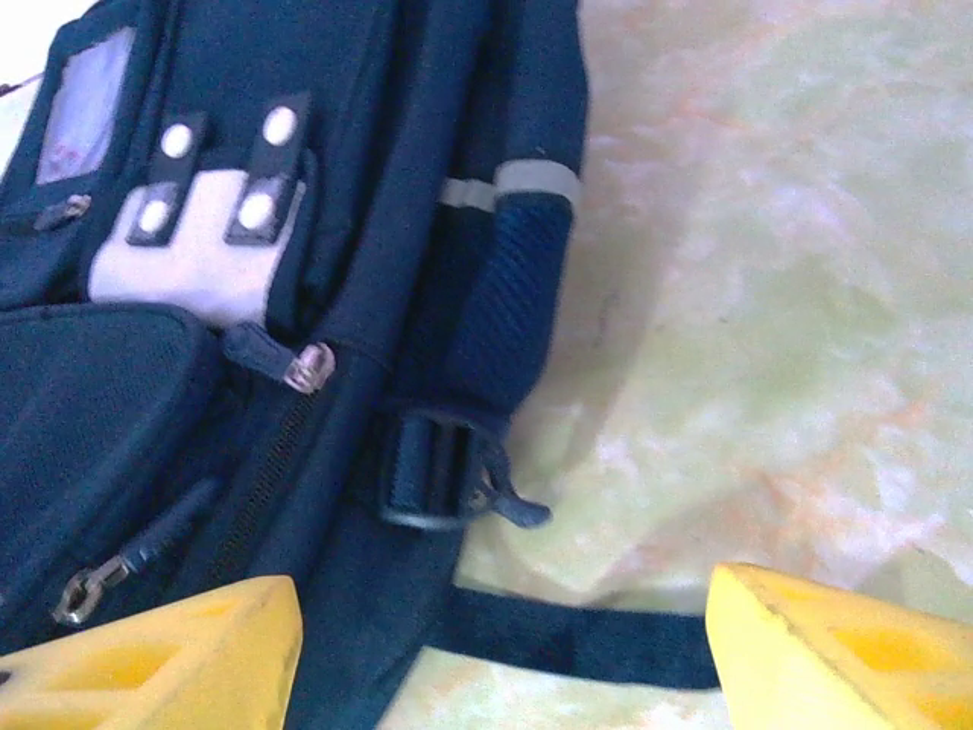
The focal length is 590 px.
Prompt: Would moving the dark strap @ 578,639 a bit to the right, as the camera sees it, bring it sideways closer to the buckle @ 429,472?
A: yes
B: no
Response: B

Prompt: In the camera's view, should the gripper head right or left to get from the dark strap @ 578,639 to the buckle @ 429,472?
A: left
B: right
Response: A

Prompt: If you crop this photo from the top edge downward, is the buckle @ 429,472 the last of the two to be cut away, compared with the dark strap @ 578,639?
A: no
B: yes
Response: A

